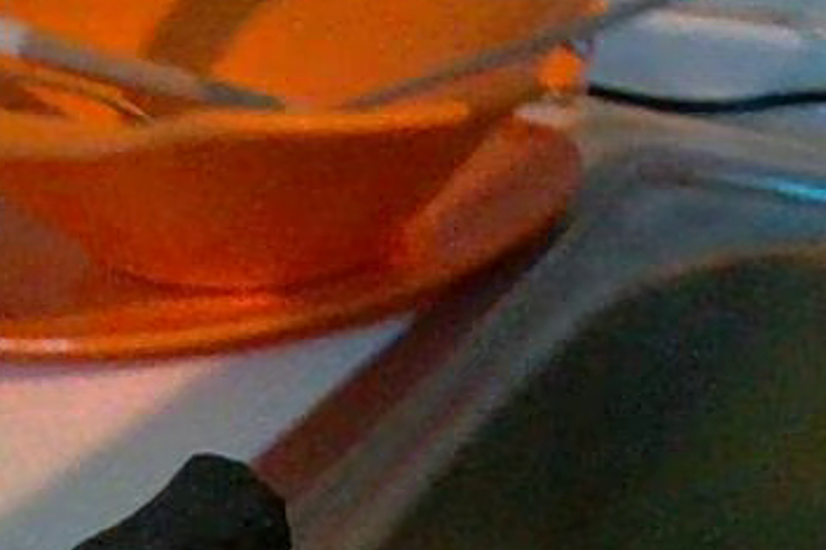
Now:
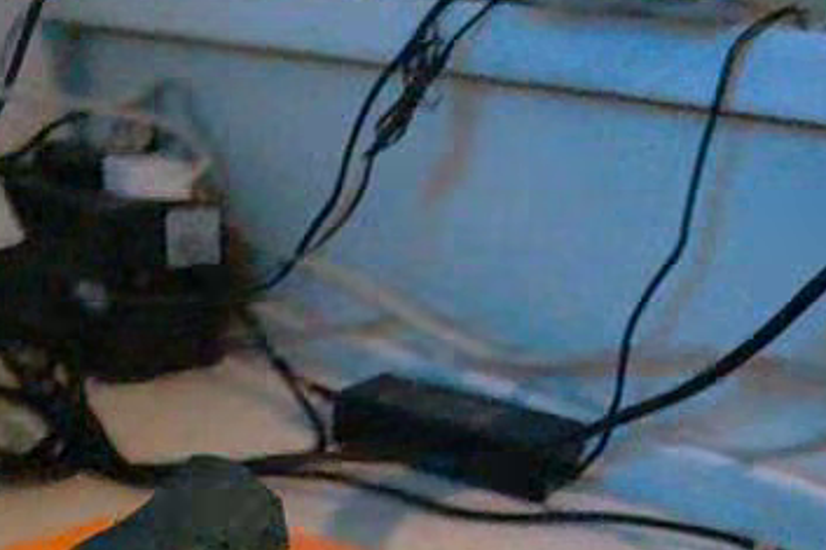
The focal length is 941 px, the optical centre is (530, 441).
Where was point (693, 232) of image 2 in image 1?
out of view
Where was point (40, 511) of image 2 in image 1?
out of view
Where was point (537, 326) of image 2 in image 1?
out of view
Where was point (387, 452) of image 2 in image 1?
hidden
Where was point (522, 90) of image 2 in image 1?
out of view
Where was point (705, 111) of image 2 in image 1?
out of view
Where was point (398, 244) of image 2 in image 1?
out of view
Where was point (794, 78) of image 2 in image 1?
out of view
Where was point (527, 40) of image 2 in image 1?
out of view
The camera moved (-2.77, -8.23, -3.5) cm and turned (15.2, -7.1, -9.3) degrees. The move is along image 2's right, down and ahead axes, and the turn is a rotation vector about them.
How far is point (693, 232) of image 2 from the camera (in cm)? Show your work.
Same point in image 1: out of view, so can't triangulate
Estimated depth ≈ 42.5 cm
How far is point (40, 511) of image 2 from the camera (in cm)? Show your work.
Same point in image 1: out of view, so can't triangulate
Estimated depth ≈ 40.8 cm
